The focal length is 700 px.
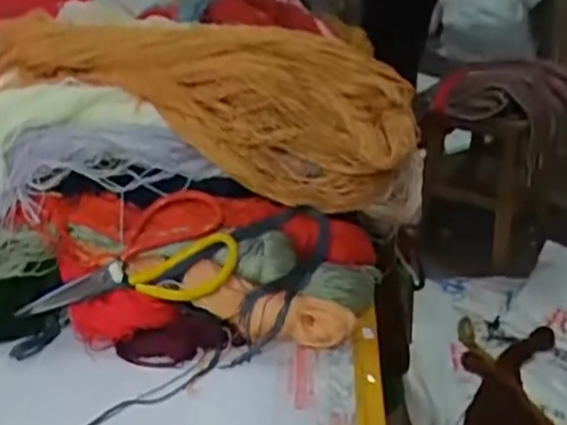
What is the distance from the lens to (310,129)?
26.38 inches

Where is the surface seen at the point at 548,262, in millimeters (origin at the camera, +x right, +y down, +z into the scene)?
(693, 131, 1856)

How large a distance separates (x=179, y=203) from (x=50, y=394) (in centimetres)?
20.7

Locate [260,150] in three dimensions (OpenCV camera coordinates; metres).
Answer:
(-0.022, -0.060, 0.680)

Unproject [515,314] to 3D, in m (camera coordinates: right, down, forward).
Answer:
(0.531, 0.233, 1.622)

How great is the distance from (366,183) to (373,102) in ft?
0.26

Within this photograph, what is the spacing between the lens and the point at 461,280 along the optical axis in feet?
5.58

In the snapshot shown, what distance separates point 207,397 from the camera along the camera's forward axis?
1.949ft

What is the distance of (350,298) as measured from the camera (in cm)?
65.5

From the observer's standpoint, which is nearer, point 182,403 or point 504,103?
point 182,403

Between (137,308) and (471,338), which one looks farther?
(471,338)

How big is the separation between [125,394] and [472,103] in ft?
4.32

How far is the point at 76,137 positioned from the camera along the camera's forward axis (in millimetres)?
679

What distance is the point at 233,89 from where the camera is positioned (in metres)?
0.66

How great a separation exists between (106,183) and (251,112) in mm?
159

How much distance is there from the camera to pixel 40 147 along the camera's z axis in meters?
0.67

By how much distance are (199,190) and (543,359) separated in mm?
1053

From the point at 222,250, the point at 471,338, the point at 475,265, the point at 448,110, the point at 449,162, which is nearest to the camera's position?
the point at 222,250

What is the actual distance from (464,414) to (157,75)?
0.96 meters

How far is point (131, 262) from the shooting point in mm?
664

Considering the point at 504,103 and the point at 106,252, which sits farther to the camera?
the point at 504,103

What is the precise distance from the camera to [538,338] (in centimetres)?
154.1

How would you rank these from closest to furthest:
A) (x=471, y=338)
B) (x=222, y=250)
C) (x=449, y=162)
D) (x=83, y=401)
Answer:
(x=83, y=401) → (x=222, y=250) → (x=471, y=338) → (x=449, y=162)
